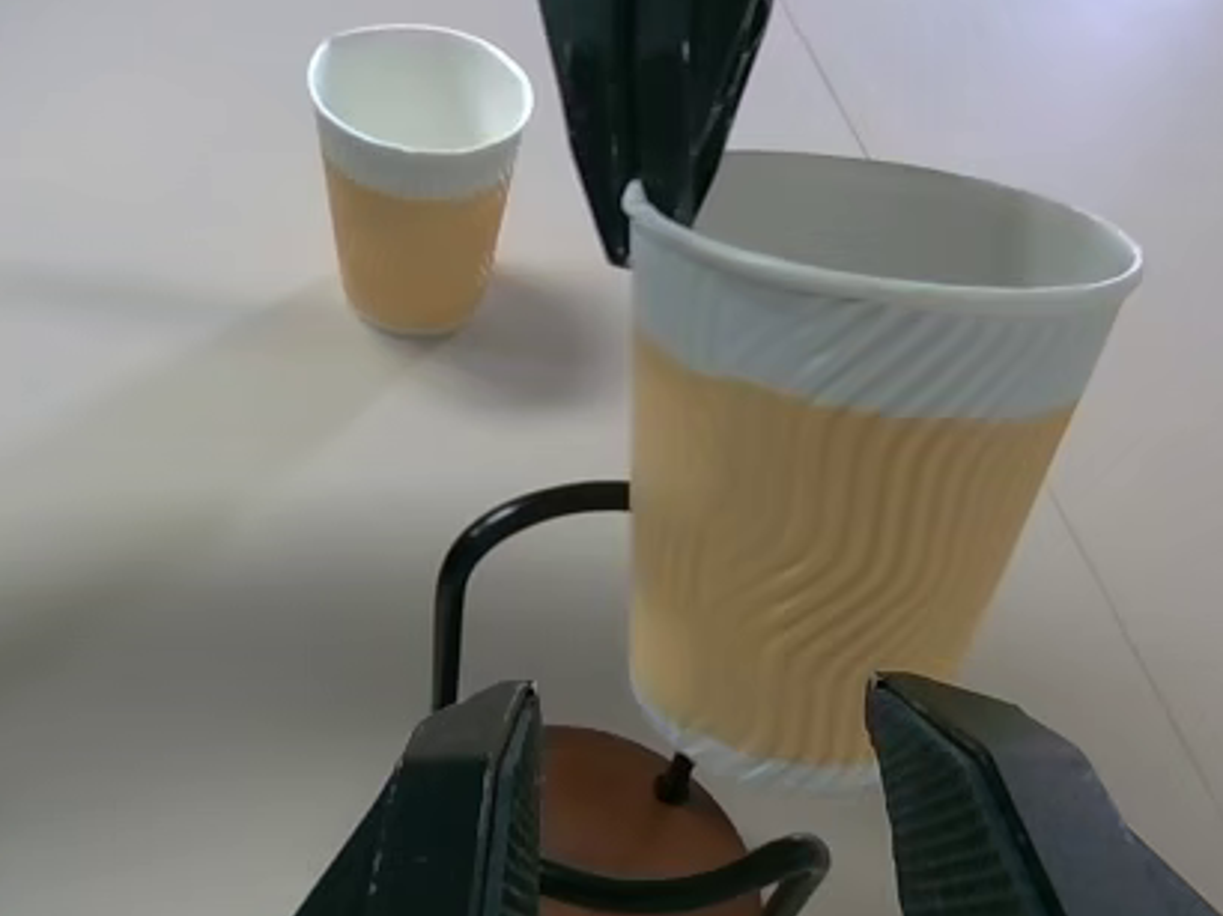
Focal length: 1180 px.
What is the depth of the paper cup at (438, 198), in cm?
39.2
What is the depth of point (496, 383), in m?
0.414
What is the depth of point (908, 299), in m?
0.145
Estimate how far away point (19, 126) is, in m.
0.457
